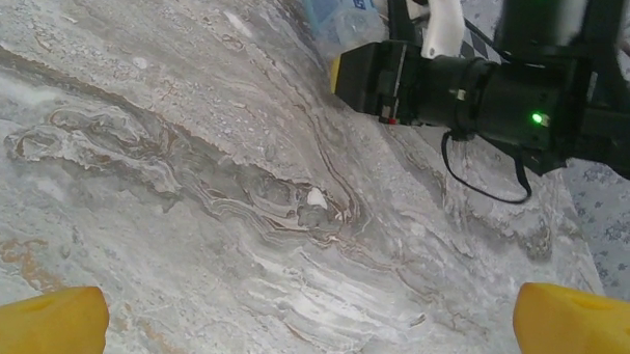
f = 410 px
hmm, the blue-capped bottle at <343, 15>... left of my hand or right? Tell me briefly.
To center on the blue-capped bottle at <343, 15>, the arm must translate right.
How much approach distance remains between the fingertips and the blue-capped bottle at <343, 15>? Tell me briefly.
The approach depth from the fingertips to the blue-capped bottle at <343, 15> is about 0.355 metres.
